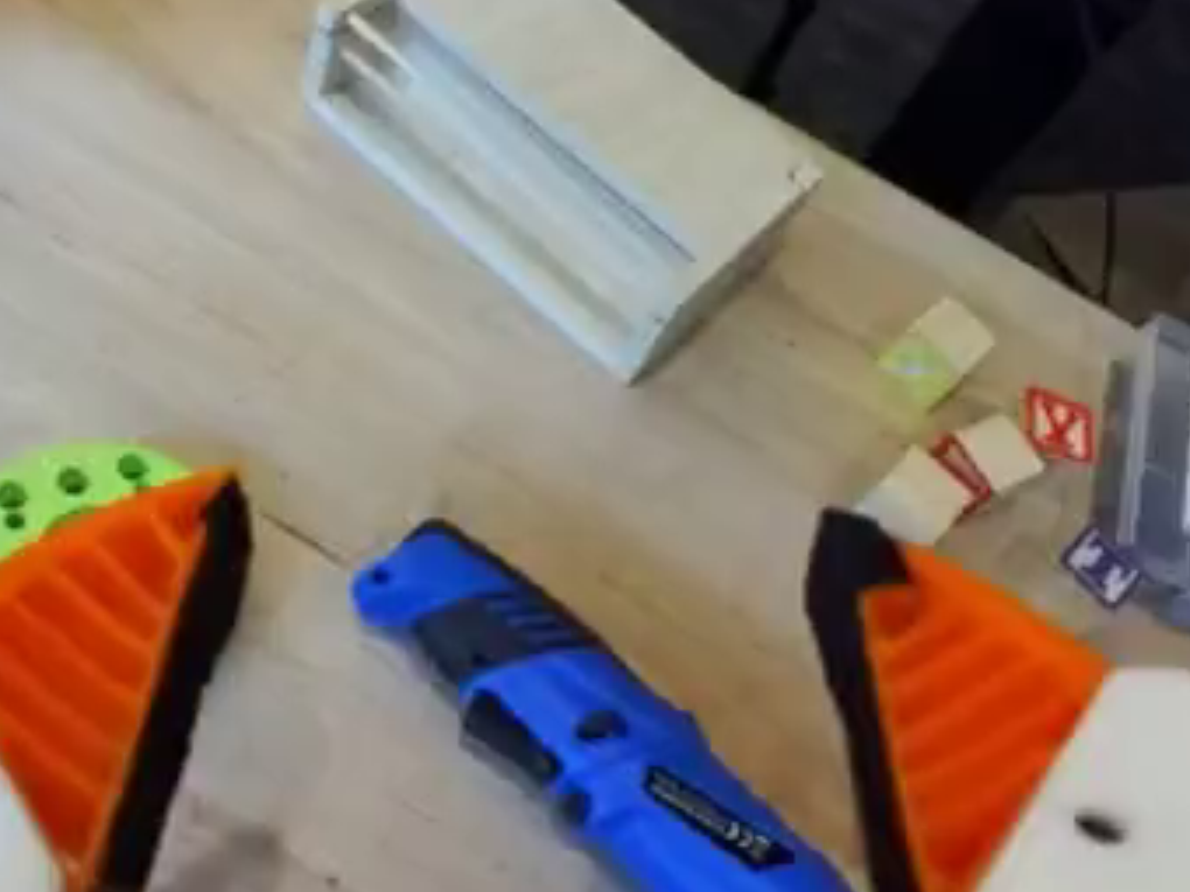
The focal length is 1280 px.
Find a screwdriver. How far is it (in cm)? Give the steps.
Pixel: (610, 760)
Edges: (584, 849), (701, 729)
Apparent size = √((701 − 584)² + (849 − 729)²) = 168 px
Physical size ≈ 5.2 cm
Distance from the camera = focal length × physical size ÷ apparent size = 1280 × 5.2 ÷ 168 = 39.6 cm
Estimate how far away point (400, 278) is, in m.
0.506
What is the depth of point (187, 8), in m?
0.545
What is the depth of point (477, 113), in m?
0.514
